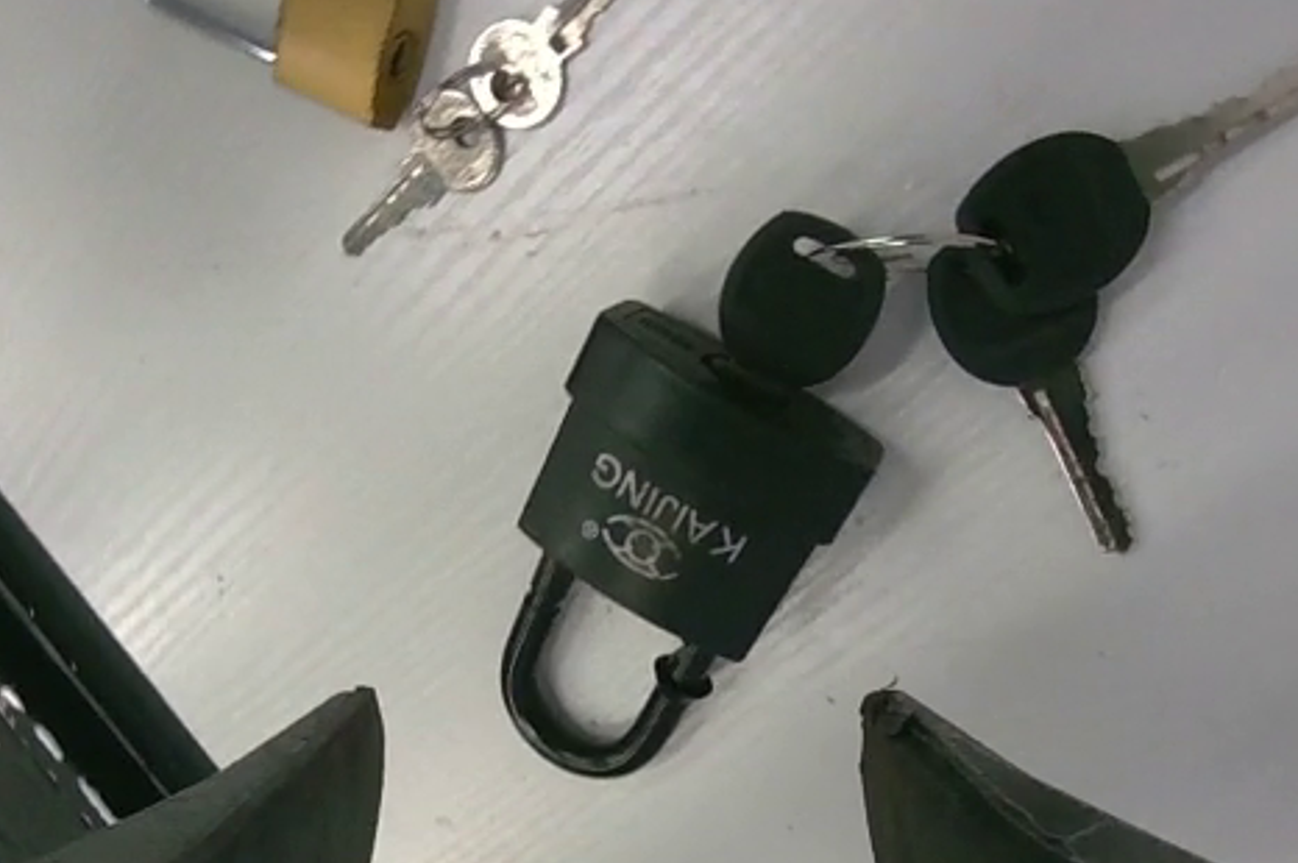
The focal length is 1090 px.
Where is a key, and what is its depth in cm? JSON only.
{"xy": [1070, 196], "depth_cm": 17.4}
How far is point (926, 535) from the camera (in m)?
0.208
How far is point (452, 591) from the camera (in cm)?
25.1
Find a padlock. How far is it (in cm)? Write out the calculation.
Position in the image: (694, 480)
Opposite edges: (532, 488), (763, 627)
Size in the image = sqrt((763 - 532)**2 + (627 - 488)**2) = 270 px
Physical size ~ 5.1 cm
Depth = focal length * physical size / size in the image = 1090 * 5.1 / 270 = 20.6 cm
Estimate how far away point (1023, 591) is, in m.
0.205
